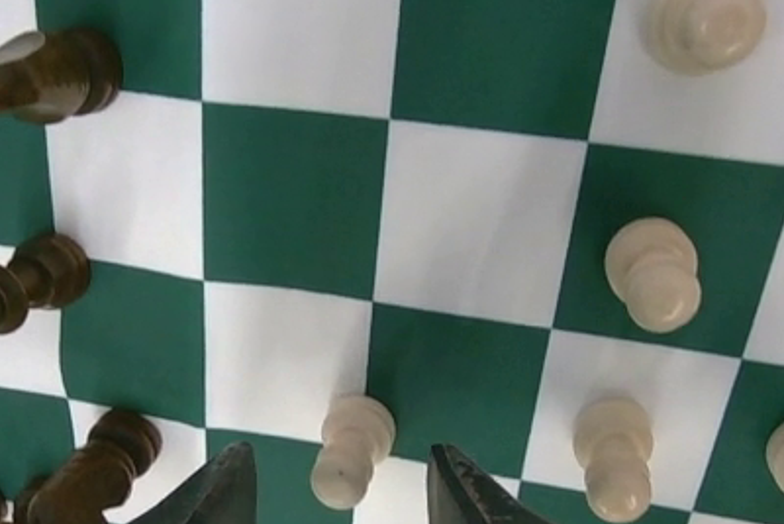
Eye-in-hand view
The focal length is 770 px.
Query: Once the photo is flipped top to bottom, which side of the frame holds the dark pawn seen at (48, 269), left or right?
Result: left
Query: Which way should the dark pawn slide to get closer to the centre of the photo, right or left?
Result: right
